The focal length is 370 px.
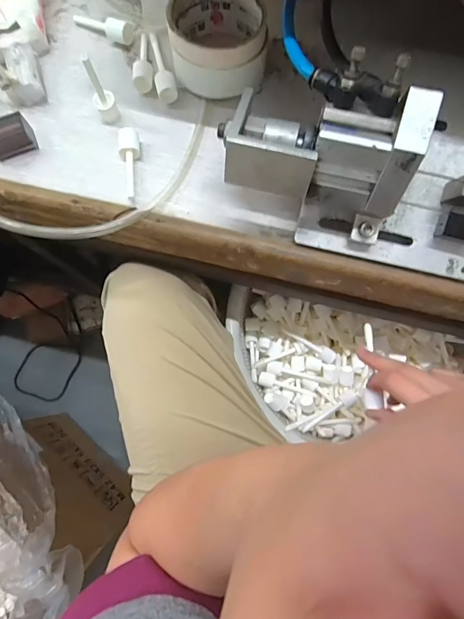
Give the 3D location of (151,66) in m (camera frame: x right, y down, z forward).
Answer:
(-0.076, -0.229, 0.346)

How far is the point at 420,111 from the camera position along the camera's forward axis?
0.731 ft

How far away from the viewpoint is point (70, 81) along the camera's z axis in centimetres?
35.7

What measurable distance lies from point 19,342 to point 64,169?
0.841 metres

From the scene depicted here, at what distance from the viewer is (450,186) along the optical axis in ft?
0.938

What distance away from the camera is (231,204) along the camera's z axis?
33.4cm

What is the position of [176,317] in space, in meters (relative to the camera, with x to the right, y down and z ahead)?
(-0.056, 0.008, 0.370)

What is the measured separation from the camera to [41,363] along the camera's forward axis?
1.011 m

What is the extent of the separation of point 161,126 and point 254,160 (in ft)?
0.485

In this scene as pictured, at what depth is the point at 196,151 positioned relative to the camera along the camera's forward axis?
0.341 metres

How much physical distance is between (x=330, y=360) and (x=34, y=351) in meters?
0.859

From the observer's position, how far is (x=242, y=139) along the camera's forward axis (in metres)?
0.240

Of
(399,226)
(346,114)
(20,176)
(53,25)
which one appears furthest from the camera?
(53,25)

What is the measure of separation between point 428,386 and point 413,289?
0.266 ft

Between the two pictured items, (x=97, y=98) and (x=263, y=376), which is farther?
(x=263, y=376)

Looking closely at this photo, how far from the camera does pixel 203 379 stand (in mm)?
367

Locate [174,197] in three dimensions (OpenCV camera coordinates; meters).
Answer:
(-0.052, -0.102, 0.334)

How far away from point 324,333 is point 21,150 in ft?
1.313

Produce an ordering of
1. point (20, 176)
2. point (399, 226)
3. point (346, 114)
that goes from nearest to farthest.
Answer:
1. point (346, 114)
2. point (399, 226)
3. point (20, 176)

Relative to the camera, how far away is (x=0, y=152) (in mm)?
330

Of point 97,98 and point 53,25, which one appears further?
point 53,25

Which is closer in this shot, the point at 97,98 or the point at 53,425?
the point at 97,98

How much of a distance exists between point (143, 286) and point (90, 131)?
0.507 ft
